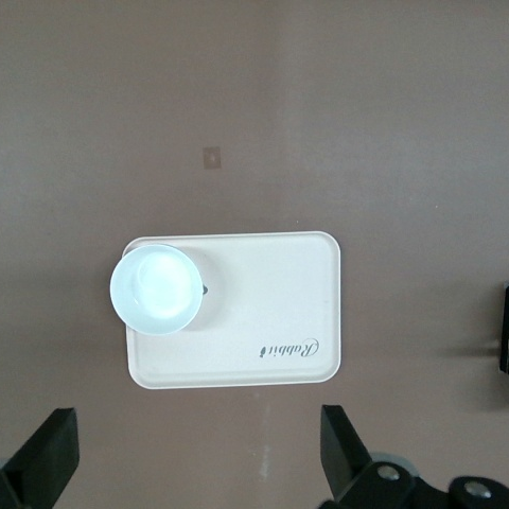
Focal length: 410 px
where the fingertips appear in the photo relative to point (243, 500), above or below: above
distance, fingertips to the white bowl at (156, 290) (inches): 16.4
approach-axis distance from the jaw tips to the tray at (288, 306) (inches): 16.8
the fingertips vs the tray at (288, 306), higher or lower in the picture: lower
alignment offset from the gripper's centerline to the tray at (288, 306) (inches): right: 3.9, then down: 1.7
